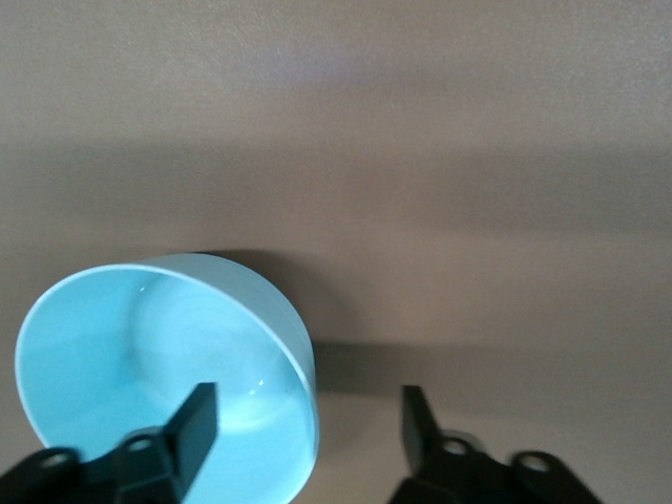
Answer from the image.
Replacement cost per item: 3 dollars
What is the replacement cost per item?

The replacement cost is 3 dollars per item.

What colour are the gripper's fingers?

The gripper's fingers are black.

Point (327, 101) or the blue bowl at (127, 358): which one is farther away from the camera?

The blue bowl at (127, 358).

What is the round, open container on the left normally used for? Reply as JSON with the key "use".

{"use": "holding food or drink"}

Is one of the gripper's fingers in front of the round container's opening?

Yes, the left one is.

How distant is the blue bowl at (127, 358) from point (74, 377), in m?

~0.025 m.

